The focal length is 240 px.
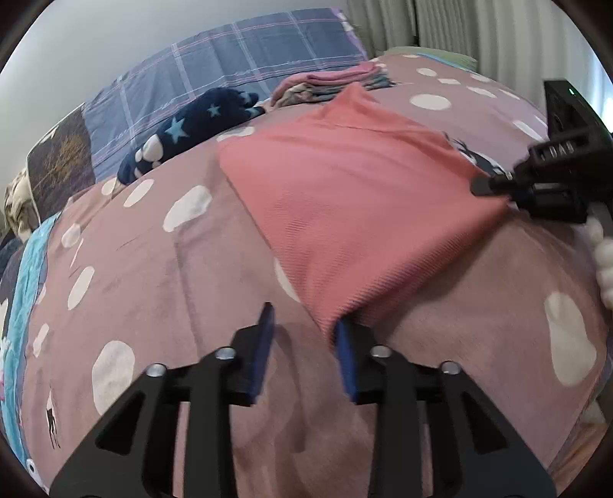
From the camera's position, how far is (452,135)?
235mm

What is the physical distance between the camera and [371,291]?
10.5 cm

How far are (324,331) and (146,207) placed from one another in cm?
29.8

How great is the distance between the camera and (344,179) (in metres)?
0.171

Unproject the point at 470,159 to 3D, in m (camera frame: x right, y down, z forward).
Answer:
(0.186, -0.101, 0.203)

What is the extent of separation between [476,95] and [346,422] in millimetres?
558

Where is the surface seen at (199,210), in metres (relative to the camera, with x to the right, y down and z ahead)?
(-0.106, -0.039, 0.220)

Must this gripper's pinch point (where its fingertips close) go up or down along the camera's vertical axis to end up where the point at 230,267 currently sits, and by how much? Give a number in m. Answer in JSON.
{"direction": "up", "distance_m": 0.022}

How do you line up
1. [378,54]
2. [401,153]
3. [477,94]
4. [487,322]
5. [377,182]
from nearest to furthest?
[487,322] → [377,182] → [401,153] → [477,94] → [378,54]

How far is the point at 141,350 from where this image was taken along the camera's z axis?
0.418ft

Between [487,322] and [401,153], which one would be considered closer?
[487,322]

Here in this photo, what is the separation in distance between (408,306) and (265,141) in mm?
225

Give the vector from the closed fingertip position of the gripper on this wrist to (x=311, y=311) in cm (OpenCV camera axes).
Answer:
(0.4, -0.2, -0.9)

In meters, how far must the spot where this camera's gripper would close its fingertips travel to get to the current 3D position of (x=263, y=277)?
0.036

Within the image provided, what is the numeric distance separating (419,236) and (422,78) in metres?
0.708

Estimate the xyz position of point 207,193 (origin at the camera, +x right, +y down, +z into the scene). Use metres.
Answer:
(-0.108, -0.062, 0.242)

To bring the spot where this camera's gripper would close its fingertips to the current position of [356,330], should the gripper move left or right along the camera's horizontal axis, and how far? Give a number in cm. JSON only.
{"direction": "right", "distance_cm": 2.2}

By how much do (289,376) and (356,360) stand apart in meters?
0.049

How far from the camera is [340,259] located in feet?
0.400

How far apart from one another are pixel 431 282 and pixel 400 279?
33 mm

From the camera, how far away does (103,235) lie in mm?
270

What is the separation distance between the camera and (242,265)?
0.522 feet

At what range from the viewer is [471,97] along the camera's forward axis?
296 mm

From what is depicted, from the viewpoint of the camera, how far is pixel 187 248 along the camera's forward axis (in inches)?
7.22

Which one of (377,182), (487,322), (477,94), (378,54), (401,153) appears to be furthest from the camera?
(378,54)

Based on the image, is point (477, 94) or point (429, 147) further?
point (477, 94)

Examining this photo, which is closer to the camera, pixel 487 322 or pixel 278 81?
pixel 487 322
